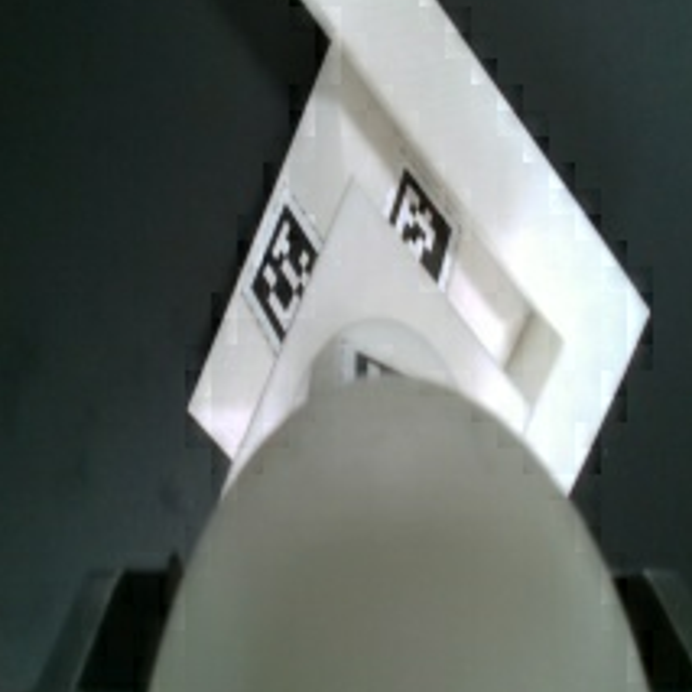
Give an estimate of the distance between the surface at (1, 433) and the surface at (34, 443).
11 mm
How far is the surface at (514, 362) from me, looking through this camera?
178 mm
What depth would a depth sensor at the camera report for the surface at (34, 443)?
186 mm
I want to know how far the surface at (472, 43) is from the camera.
174 mm
Tell me if the surface at (21, 430) is beyond 94 mm from the camera.
yes
From the camera, how far is the surface at (73, 414)?
185 mm
What's the range from the camera to the surface at (206, 410)?
176 mm
